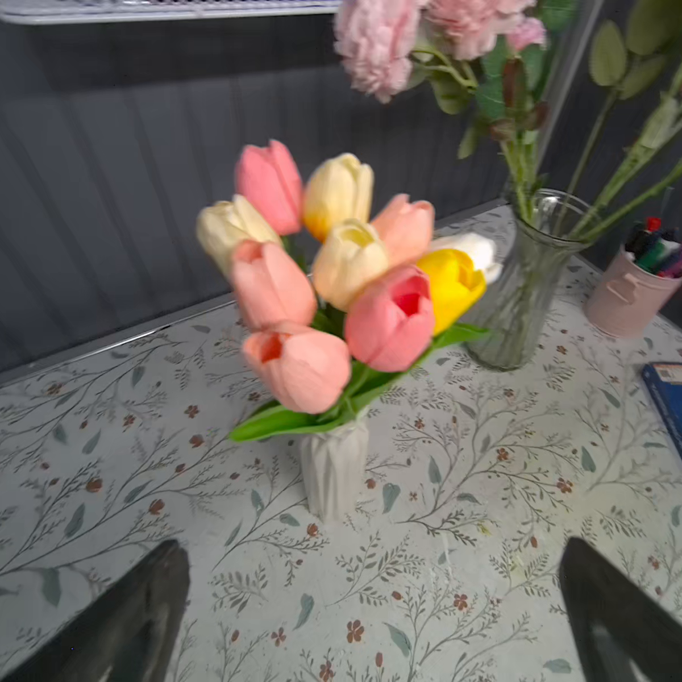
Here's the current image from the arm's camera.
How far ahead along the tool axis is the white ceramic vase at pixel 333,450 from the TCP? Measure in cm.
16.1 centimetres
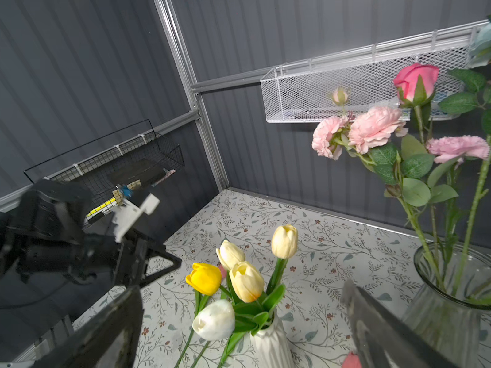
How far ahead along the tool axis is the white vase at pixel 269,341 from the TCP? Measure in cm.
12.1 centimetres
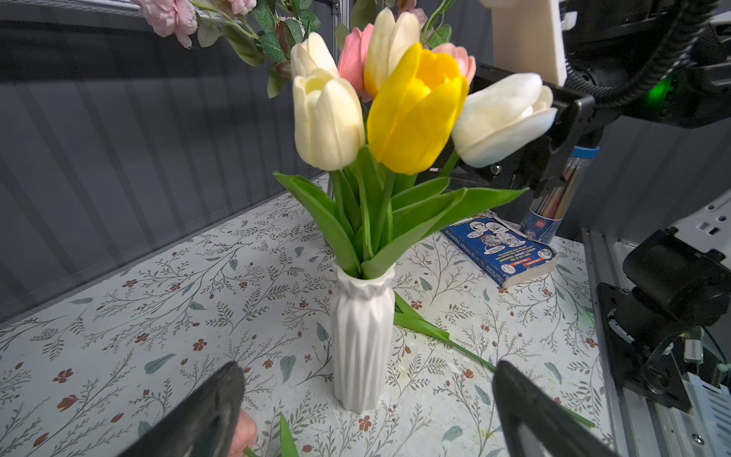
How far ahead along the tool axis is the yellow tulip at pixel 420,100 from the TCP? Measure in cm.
3.5 centimetres
